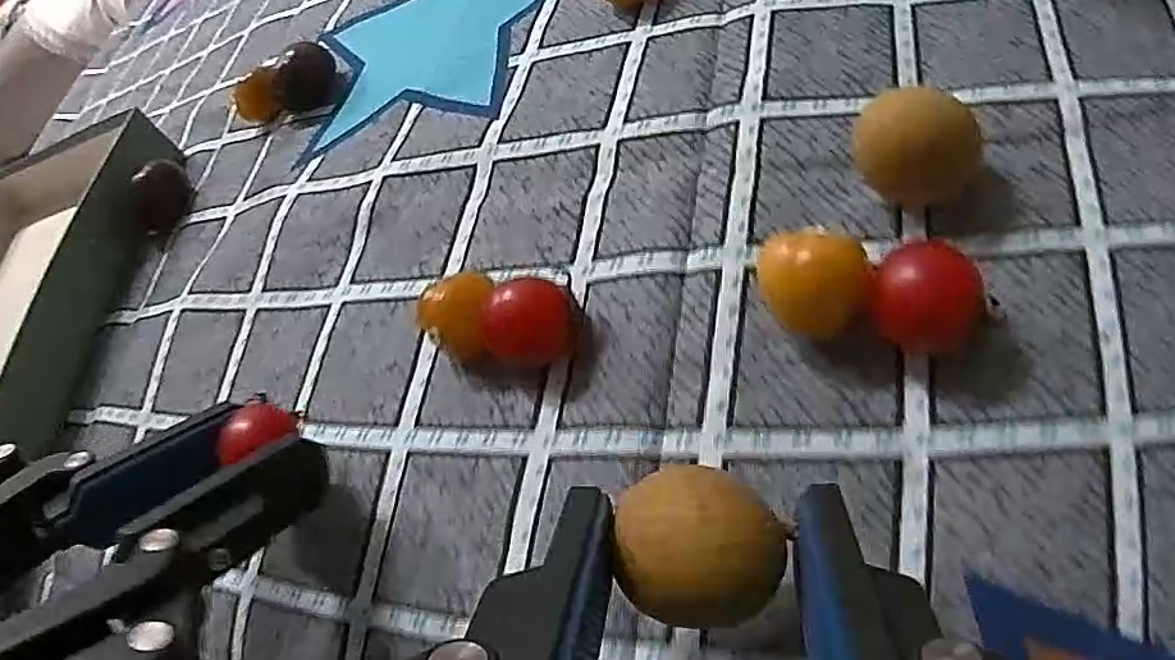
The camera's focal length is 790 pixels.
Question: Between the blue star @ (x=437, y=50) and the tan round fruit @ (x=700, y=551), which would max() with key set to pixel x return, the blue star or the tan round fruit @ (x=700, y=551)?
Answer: the tan round fruit

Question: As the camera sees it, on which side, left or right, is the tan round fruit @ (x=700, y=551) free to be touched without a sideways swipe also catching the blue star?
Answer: right

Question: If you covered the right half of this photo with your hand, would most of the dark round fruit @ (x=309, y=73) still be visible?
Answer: yes

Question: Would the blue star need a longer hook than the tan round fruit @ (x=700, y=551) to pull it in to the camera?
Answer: yes

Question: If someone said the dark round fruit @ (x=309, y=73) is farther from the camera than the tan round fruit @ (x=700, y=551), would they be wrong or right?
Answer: right

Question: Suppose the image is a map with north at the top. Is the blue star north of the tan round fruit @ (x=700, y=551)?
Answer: yes

